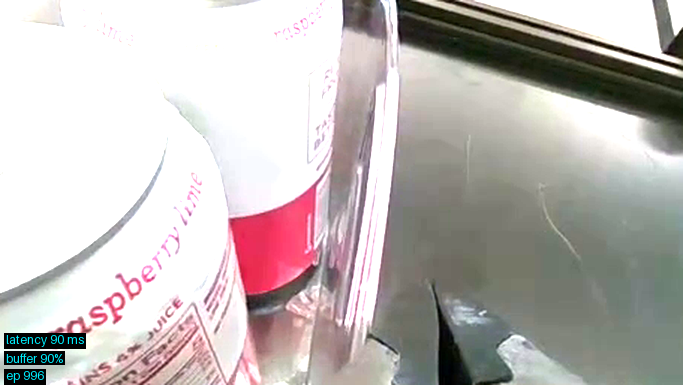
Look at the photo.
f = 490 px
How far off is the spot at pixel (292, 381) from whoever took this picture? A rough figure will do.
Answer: 17 cm.
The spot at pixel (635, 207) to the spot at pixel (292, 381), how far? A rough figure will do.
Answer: 19 cm.
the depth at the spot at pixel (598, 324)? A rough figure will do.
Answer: 19 cm.
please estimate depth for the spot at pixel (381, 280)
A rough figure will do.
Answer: 20 cm.
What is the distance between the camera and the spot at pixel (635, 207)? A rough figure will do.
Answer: 24 cm.
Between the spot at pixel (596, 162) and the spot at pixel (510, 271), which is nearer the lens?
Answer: The spot at pixel (510, 271).
